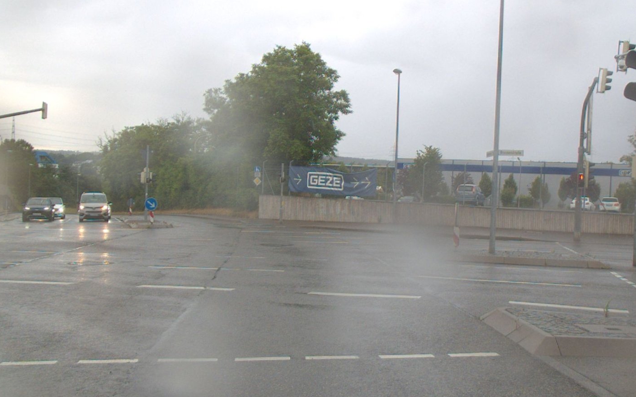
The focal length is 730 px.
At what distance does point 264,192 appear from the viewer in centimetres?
4898

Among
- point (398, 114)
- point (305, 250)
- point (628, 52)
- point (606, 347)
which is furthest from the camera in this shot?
point (398, 114)

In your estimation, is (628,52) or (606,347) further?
(606,347)

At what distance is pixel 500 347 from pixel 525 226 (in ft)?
93.2

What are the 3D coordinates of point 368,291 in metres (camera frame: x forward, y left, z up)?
(12.02, -0.84, -1.47)

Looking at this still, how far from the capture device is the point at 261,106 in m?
49.8

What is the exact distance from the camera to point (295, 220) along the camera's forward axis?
44.8 meters

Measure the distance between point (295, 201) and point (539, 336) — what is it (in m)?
37.5

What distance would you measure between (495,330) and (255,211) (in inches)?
1754

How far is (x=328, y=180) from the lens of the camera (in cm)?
4311

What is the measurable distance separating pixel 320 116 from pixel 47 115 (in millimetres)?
16815

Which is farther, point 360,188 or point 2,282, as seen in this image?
point 360,188

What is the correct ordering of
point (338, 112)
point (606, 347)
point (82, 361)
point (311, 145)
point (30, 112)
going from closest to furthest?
point (82, 361) < point (606, 347) < point (30, 112) < point (338, 112) < point (311, 145)

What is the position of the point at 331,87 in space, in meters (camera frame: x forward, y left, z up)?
(52.23, -0.94, 7.60)

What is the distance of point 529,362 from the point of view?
6740 mm

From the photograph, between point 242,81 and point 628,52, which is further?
point 242,81

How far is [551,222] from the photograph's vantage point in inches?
1346

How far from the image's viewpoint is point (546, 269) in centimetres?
1689

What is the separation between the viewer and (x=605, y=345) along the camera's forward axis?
736 cm

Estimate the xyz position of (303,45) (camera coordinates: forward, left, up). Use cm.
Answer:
(4956, 95, 989)

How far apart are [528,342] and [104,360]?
429 centimetres

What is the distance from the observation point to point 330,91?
2105 inches

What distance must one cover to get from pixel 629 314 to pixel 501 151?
1000cm
